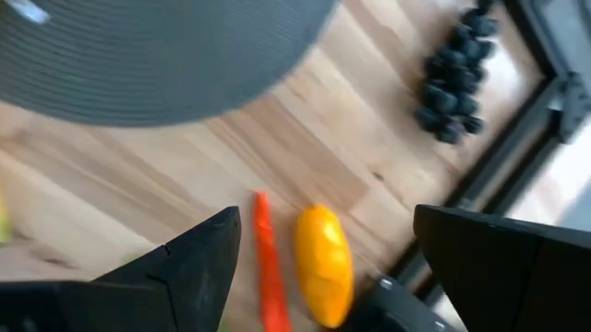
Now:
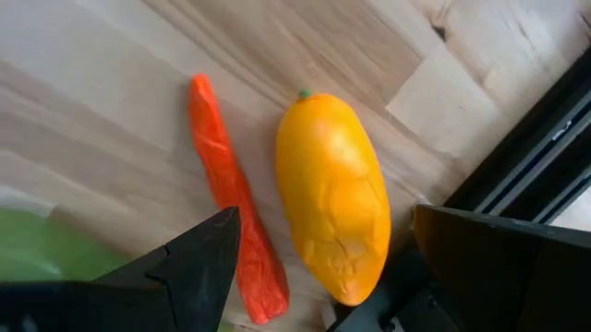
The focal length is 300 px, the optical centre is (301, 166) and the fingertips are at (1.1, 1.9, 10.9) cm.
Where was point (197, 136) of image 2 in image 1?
[256, 221]
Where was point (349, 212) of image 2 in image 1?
[334, 264]
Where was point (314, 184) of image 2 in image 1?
[317, 250]
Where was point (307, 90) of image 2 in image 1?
[313, 203]
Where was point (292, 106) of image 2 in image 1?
[305, 210]
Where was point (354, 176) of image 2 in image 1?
[336, 246]
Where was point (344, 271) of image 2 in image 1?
[330, 300]
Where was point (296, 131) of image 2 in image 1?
[308, 222]
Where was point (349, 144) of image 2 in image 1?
[334, 231]
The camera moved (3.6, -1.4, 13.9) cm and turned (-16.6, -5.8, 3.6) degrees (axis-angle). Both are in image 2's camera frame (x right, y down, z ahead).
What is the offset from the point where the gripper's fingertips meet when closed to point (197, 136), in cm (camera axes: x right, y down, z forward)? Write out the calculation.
Same point in image 1: (256, 221)
Lens distortion: small
With the camera's turn undone = (256, 221) rotated by (16.6, 5.8, -3.6) degrees = (288, 135)
Shift in x = 288 - 197 = 91 px
Pixels from centre = 288 - 301 = -13 px
Depth = (focal length · move right - pixels from centre · move ahead) / shift = (300 · 3.6 - (-13) · 13.9) / 91 = (1080 - (-180.7)) / 91 = 1260.7 / 91 = 13.9 cm
Right of the camera = (x - centre x) · depth / focal length = (197 - 301) · 13.9 / 300 = -4.8 cm
Down from the camera = (y - centre y) · depth / focal length = (136 - 166) · 13.9 / 300 = -1.4 cm
From the fingertips = (right, down, depth) - fingertips = (-4.8, -1.4, 13.9) - (1.1, 1.9, 10.9) = (-5.9, -3.3, 3.0) cm
Would the fingertips close on that exact spot? no
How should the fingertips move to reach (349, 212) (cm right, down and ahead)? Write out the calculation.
Same point in image 1: (334, 264)
Lens distortion: small
With the camera's turn undone = (334, 264) rotated by (16.6, 5.8, -3.6) degrees = (366, 172)
Shift in y = 172 - 212 = -40 px
Pixels from centre = 172 - 166 = 6 px
Depth = (focal length · move down - pixels from centre · move ahead) / shift = (300 · (-1.4) - 6 · 13.9) / (-40) = (-420 - 83.4) / (-40) = -503.4 / (-40) = 12.6 cm
Right of the camera = (x - centre x) · depth / focal length = (349 - 301) · 12.6 / 300 = 2.0 cm
Down from the camera = (y - centre y) · depth / focal length = (212 - 166) · 12.6 / 300 = 1.9 cm
From the fingertips = (right, down, depth) - fingertips = (2.0, 1.9, 12.6) - (1.1, 1.9, 10.9) = (0.9, 0.0, 1.7) cm
Would the fingertips close on that exact spot? no
